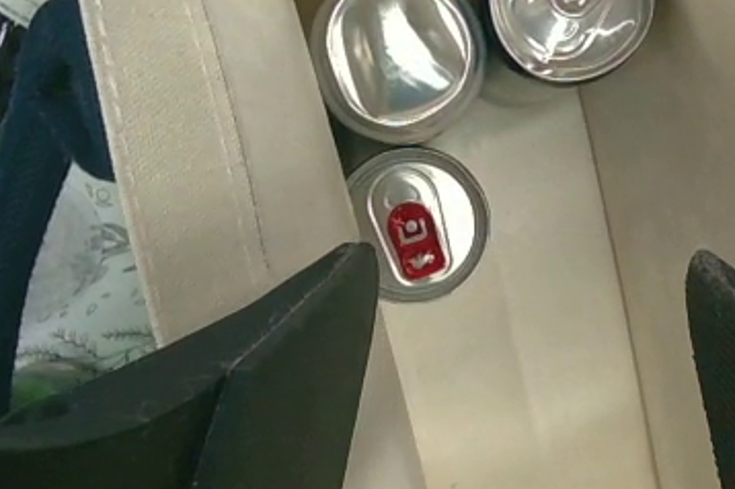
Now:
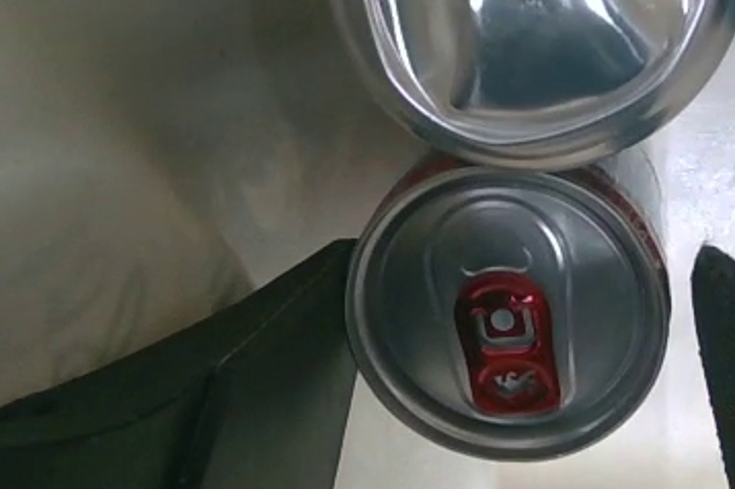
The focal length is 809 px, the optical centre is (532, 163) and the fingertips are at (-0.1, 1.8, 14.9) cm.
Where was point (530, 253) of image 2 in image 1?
[420, 191]
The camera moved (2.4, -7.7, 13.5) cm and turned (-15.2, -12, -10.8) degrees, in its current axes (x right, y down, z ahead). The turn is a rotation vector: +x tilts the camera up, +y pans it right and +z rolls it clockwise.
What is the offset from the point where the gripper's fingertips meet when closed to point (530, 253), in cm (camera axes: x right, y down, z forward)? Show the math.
Match in image 1: (420, 191)
Lens distortion: small
Corrected for the turn = (420, 191) rotated by (15.2, 12, 10.8) degrees = (607, -32)
Parallax in y = -32 − 253 = -285 px
Pixels from centre = -32 − 163 = -195 px
Depth = (focal length × move down − pixels from centre × move ahead) ÷ parallax = (809 × (-7.7) − (-195) × 13.5) ÷ (-285) = (-6229.3 − (-2632.5)) ÷ (-285) = -3596.8 ÷ (-285) = 12.6 cm
Right of the camera = (x − centre x) × depth ÷ focal length = (530 − 532) × 12.6 ÷ 809 = 0.0 cm
Down from the camera = (y − centre y) × depth ÷ focal length = (253 − 163) × 12.6 ÷ 809 = 1.4 cm
Offset = (right, down, depth) − fingertips = (0.0, 1.4, 12.6) − (-0.1, 1.8, 14.9) = (0.1, -0.4, -2.3) cm
If I closed now, would that point be between the fingertips? no
